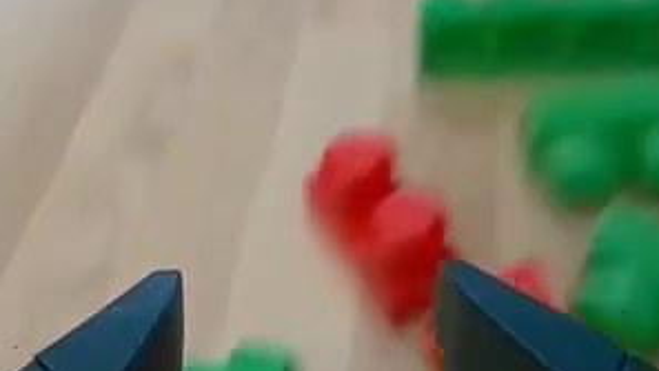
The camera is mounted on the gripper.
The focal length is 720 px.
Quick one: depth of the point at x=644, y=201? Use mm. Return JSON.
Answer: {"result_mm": 280}
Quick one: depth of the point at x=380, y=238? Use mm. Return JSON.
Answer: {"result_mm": 240}
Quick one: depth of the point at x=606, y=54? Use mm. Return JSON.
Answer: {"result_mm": 322}
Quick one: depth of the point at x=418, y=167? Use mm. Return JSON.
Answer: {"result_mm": 298}
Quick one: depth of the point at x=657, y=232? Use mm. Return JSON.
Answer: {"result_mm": 236}
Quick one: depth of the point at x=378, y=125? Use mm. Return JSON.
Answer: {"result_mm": 315}
